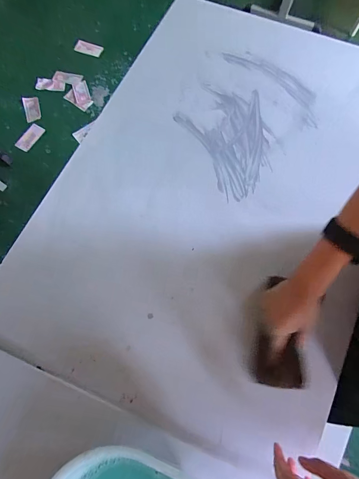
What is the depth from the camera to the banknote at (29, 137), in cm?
134.3
